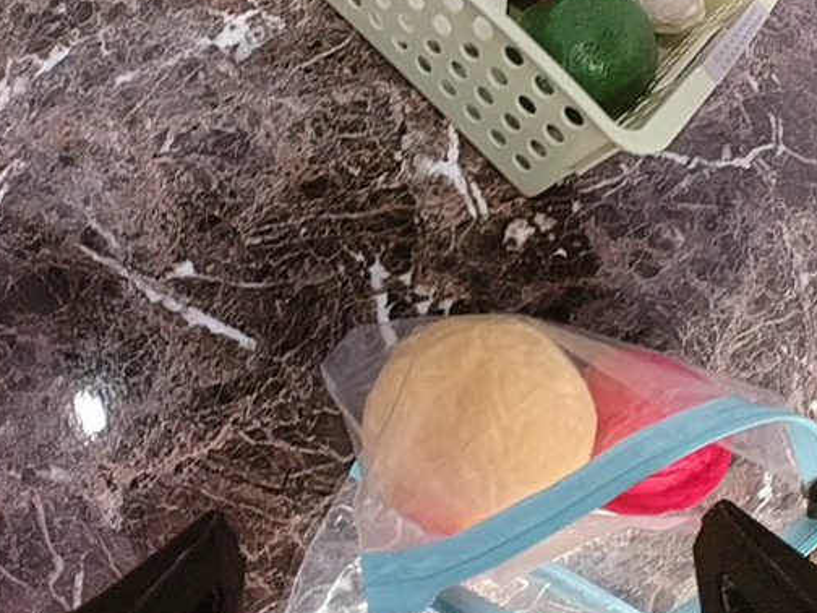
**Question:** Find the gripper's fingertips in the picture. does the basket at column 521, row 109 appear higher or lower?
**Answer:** In the picture, the basket at column 521, row 109 appears higher than the gripper's fingertips.

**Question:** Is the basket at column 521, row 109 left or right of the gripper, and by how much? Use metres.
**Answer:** The sideways correction needed to align the end effector with the basket is 0.021 metres right.

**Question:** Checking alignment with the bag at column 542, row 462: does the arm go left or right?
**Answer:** To bring the tool in line with the bag, nudge it right.

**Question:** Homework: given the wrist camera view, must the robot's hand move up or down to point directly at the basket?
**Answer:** From the wrist cam's viewpoint, getting the tool on the basket means going up.

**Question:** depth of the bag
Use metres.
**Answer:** From where the picture was taken, the bag is about 0.135 metres away.

